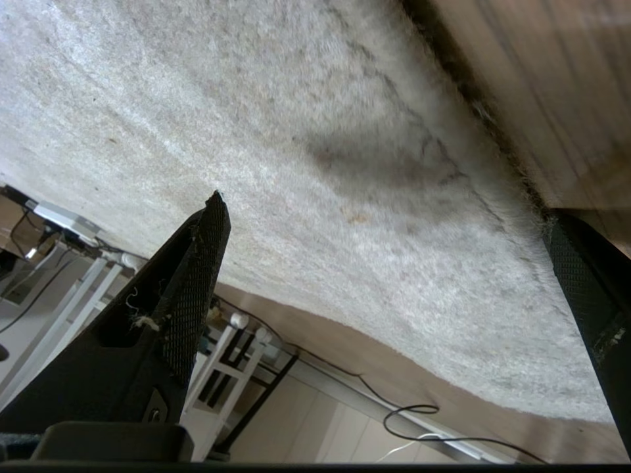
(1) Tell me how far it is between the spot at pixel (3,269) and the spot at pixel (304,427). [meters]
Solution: 1.77 meters
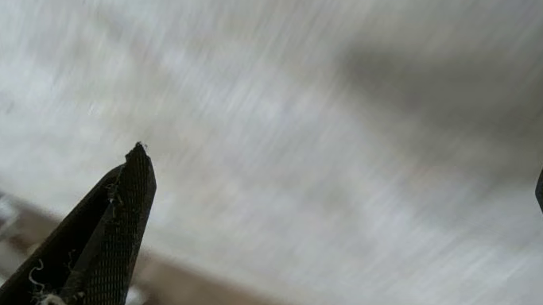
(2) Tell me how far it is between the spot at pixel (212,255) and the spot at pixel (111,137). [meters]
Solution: 0.16 meters
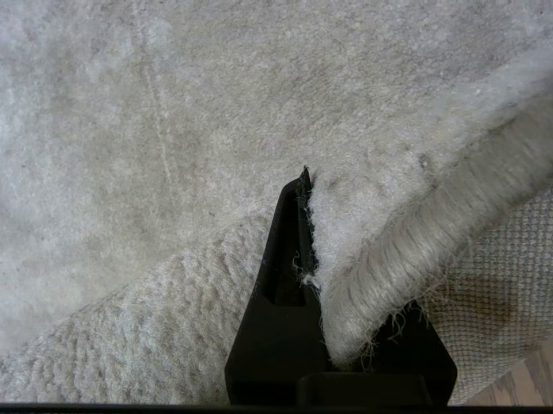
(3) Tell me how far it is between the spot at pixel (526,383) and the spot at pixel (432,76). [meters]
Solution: 0.24 meters
